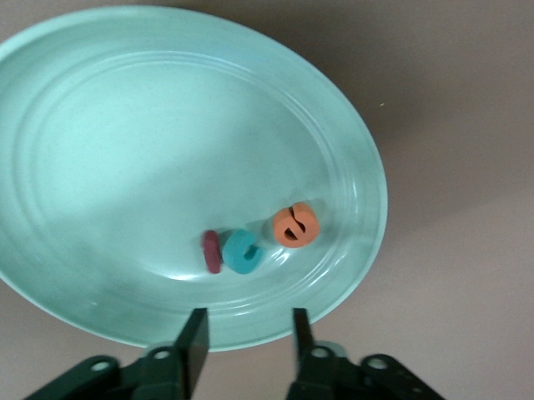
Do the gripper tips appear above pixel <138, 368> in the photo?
Yes.
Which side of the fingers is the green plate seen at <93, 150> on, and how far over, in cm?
7.2cm to the left.
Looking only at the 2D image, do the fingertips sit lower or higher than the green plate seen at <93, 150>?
Lower.
